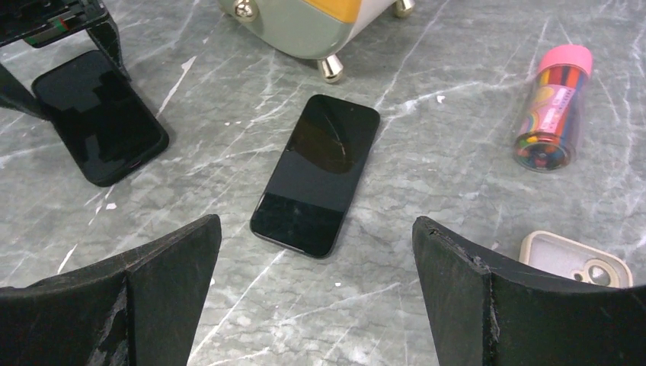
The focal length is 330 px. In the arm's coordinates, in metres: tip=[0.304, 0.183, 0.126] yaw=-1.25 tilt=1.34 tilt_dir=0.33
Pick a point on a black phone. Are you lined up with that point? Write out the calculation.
Black phone: at (113, 135)
Spot straight below the gripper: (326, 274)
Gap right in the picture ≈ -0.196 m
Gap up in the picture ≈ 0.122 m
Picture right, in the arm's axes = (cos(yaw), sin(yaw)) = (cos(-1.25), sin(-1.25)) = (0.315, -0.949)
Picture up, in the arm's axes = (-sin(yaw), cos(yaw)) = (0.949, 0.315)
Move = gap right × picture right + gap up × picture up = -0.196 × (0.315, -0.949) + 0.122 × (0.949, 0.315) = (0.054, 0.224) m
Goal = tip + move = (0.304, 0.183) + (0.054, 0.224) = (0.358, 0.407) m
Length of the move = √(0.054² + 0.224²) = 0.230 m
Lined up (within 0.02 m)? 0.230 ≥ 0.02, so no
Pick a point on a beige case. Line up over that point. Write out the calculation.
Beige case: at (552, 253)
Spot straight below the gripper: (326, 274)
Gap right in the picture ≈ 0.179 m
Gap up in the picture ≈ 0.016 m
Picture right, in the arm's axes = (cos(yaw), sin(yaw)) = (cos(-1.25), sin(-1.25)) = (0.315, -0.949)
Picture up, in the arm's axes = (-sin(yaw), cos(yaw)) = (0.949, 0.315)
Move = gap right × picture right + gap up × picture up = 0.179 × (0.315, -0.949) + 0.016 × (0.949, 0.315) = (0.072, -0.165) m
Goal = tip + move = (0.304, 0.183) + (0.072, -0.165) = (0.376, 0.018) m
Length of the move = √(0.072² + (-0.165)²) = 0.180 m
Lined up already (within 0.02 m)? 0.180 ≥ 0.02, so no
